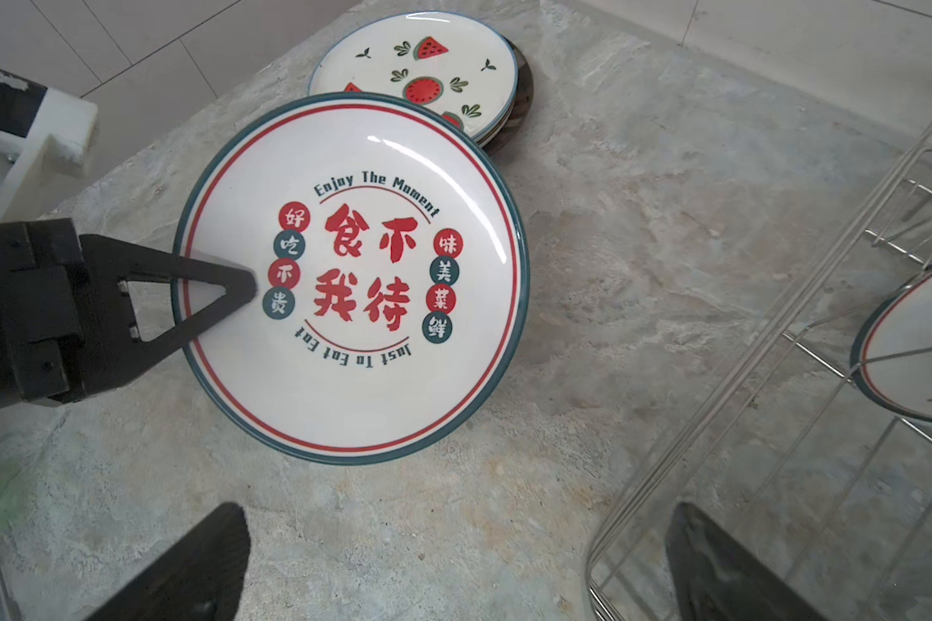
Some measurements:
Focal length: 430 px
Up or down from the gripper's aim in the wrist cam: how far to the dark-rimmed plate at (521, 95) in millimetres? Answer in a sentence.

In tool coordinates, the vertical delta from the gripper's pointing axis to the dark-rimmed plate at (521, 95) is 51 mm up.

gripper pushed 500 mm where it points... still short of the dark-rimmed plate at (521, 95)?

No.

Please report the left/right offset of the dark-rimmed plate at (521, 95) from the gripper. Report lengths in millimetres. Answer in a sentence.

The horizontal offset in the image from the tool tip to the dark-rimmed plate at (521, 95) is 79 mm right.

